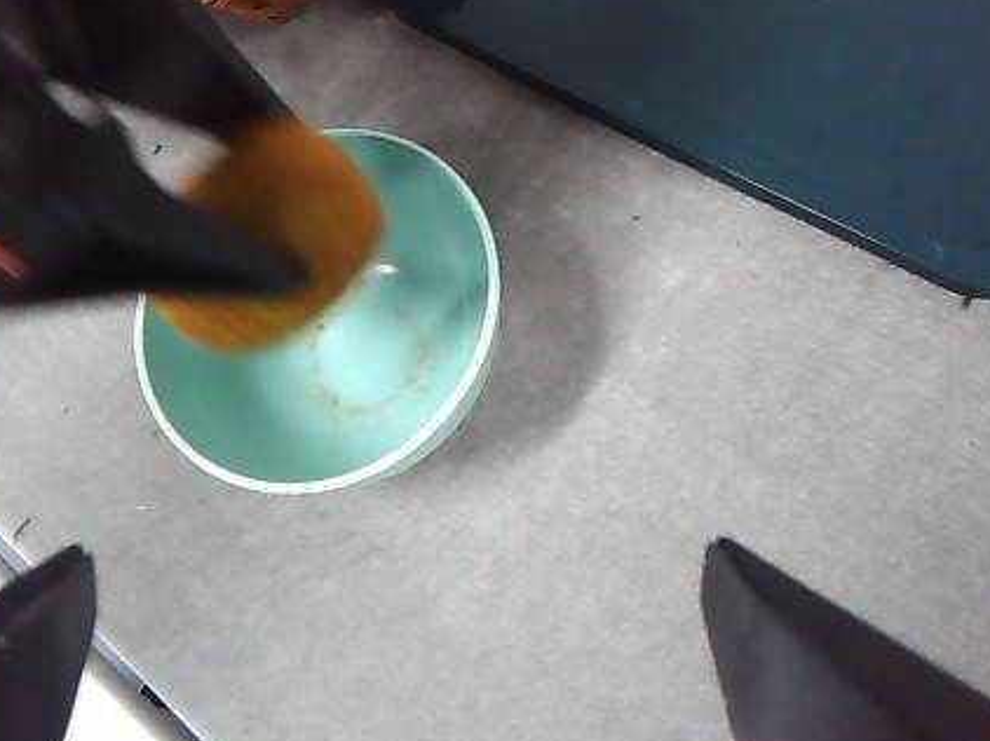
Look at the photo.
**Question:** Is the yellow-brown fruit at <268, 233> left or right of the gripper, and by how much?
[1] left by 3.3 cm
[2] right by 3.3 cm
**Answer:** 1

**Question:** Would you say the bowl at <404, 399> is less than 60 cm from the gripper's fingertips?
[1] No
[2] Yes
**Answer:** 2

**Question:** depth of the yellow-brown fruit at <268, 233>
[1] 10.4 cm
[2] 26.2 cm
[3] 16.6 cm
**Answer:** 2

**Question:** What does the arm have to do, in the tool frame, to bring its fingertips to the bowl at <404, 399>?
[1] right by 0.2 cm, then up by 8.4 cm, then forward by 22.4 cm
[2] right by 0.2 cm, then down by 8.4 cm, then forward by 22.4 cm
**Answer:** 2

